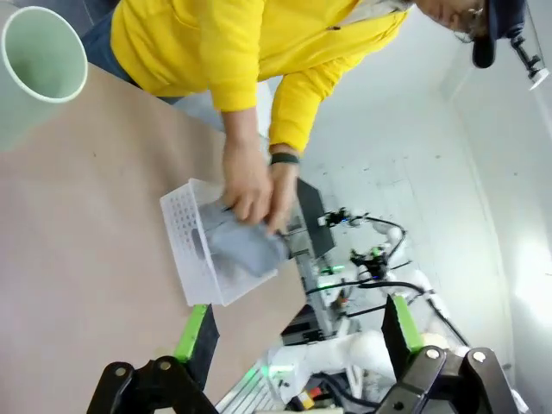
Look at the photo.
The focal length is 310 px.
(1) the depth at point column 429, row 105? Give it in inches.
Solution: Its depth is about 126.6 in.
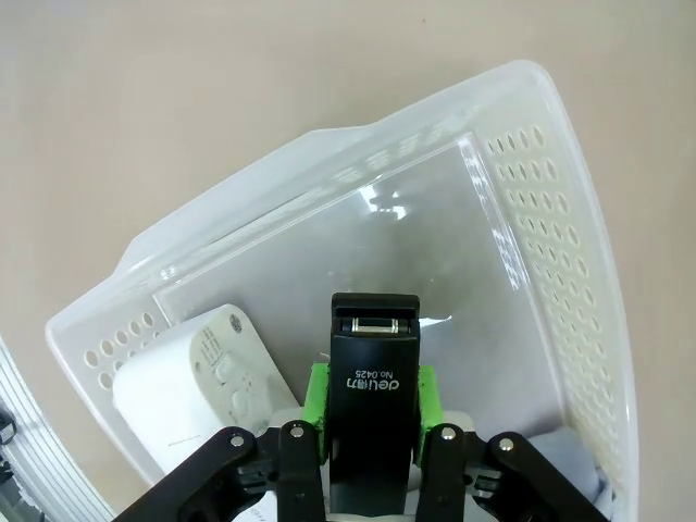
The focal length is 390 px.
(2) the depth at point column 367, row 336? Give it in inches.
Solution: Its depth is about 4.4 in.
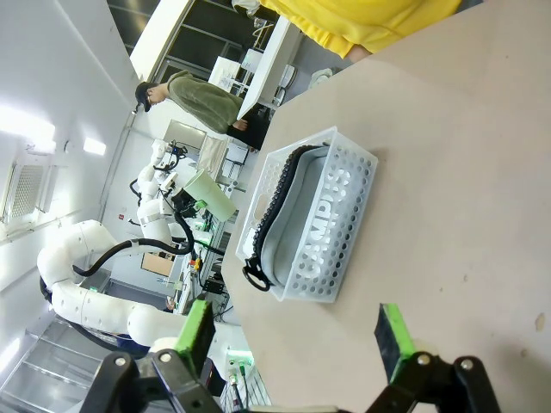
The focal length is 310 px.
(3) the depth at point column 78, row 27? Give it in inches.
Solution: Its depth is about 79.1 in.
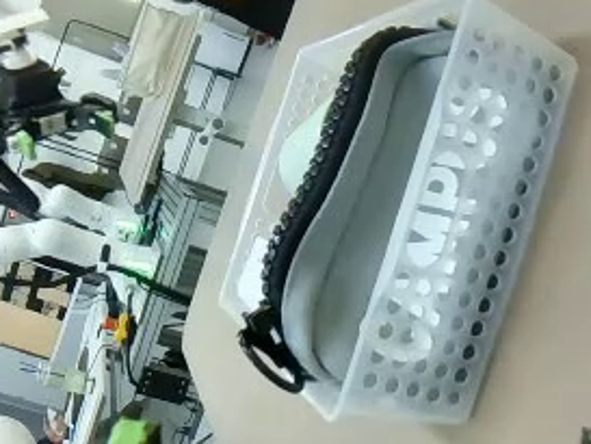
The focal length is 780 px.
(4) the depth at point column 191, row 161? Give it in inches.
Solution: Its depth is about 126.6 in.
